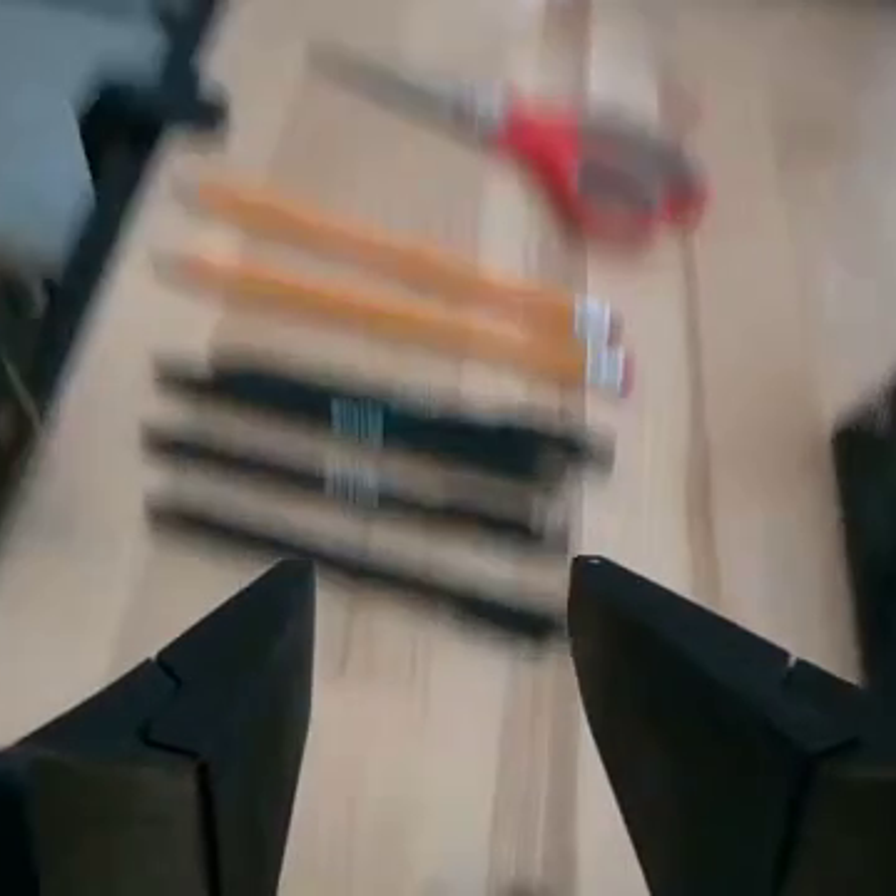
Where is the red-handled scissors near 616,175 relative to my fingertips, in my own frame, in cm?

right 9.9 cm, up 4.5 cm, forward 27.3 cm

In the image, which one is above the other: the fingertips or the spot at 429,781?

the fingertips

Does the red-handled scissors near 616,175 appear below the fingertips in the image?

no

